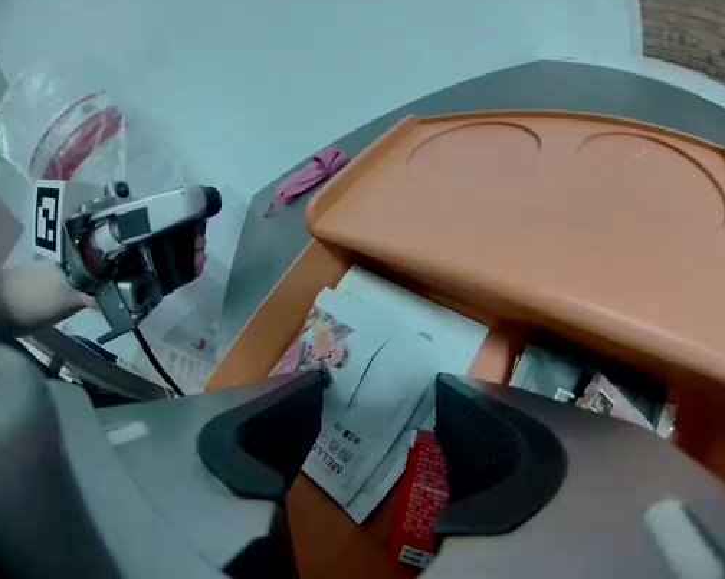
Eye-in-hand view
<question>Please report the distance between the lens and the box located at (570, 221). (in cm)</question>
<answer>5.9 centimeters</answer>
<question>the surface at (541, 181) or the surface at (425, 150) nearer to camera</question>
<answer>The surface at (541, 181)</answer>
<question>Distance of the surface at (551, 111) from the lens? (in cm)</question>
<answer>8.1 centimeters</answer>
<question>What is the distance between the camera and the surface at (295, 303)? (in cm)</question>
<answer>14.4 centimeters</answer>
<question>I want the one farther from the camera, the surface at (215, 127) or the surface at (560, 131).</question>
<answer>The surface at (215, 127)</answer>
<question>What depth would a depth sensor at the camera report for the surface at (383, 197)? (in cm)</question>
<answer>11.9 centimeters</answer>
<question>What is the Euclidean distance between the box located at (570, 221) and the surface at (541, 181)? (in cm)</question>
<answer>2.8 centimeters</answer>
